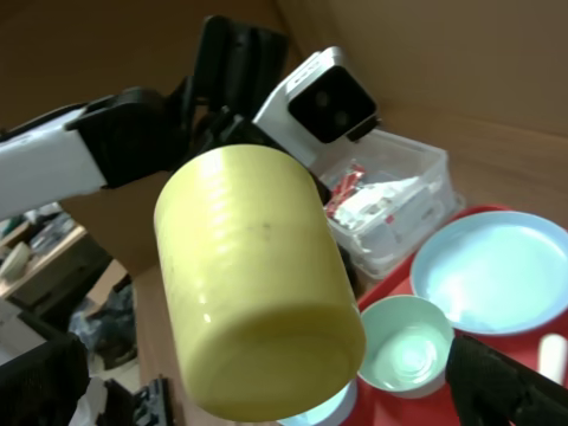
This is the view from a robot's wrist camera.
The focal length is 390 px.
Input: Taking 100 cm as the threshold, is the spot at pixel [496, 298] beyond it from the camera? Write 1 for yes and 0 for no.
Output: 0
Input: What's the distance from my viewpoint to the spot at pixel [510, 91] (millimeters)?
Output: About 612 mm.
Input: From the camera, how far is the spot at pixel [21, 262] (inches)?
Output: About 89.9 in.
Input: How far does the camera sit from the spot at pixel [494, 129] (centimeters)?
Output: About 67.7 cm.
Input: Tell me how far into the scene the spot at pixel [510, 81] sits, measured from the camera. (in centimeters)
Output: About 59.7 cm.
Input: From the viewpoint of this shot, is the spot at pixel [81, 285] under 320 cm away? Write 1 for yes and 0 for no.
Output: 1
